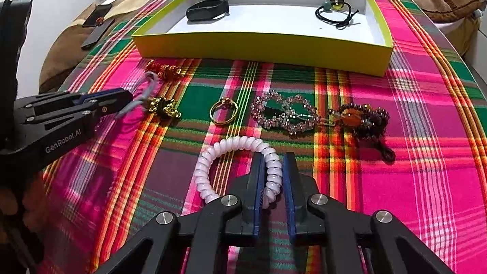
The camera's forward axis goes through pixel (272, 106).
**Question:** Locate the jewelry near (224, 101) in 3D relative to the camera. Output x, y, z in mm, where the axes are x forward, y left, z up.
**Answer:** (166, 38, 4)

